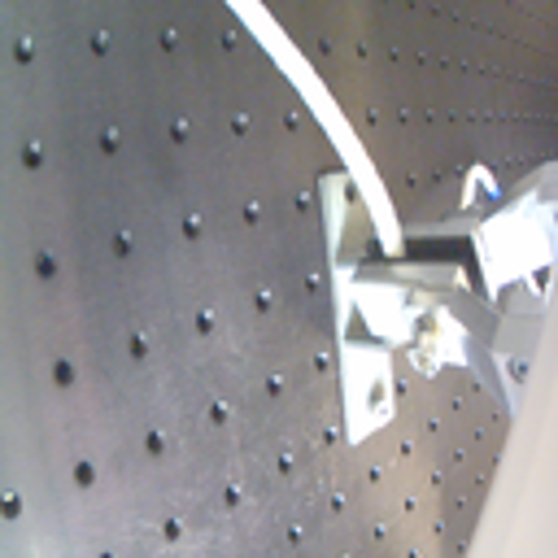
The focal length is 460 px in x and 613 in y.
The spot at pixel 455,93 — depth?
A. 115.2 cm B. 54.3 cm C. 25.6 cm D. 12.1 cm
C
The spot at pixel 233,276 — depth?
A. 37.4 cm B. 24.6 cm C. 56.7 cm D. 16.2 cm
D
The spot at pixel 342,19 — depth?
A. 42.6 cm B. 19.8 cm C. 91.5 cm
B
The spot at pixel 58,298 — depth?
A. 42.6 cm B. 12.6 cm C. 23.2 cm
B
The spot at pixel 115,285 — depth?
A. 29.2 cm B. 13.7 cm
B
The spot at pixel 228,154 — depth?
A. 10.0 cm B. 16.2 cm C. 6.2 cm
B
